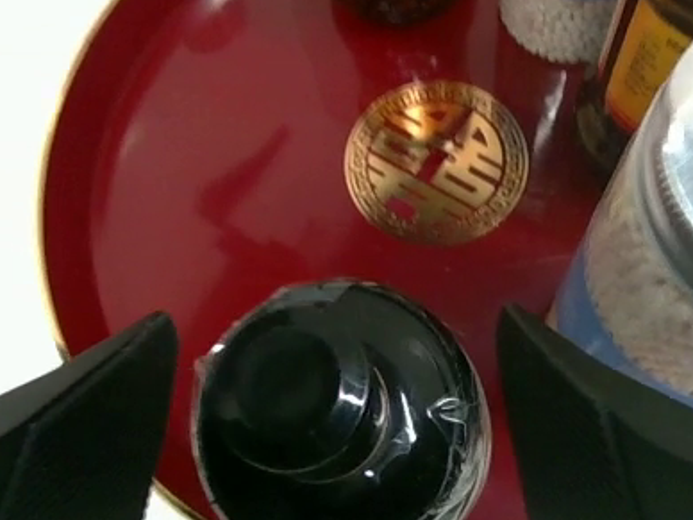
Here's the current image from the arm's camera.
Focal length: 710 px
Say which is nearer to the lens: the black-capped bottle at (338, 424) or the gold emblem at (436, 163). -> The black-capped bottle.
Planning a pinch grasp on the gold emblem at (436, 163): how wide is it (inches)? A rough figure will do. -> 3 inches.
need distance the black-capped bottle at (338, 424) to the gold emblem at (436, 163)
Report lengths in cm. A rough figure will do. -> 18 centimeters.
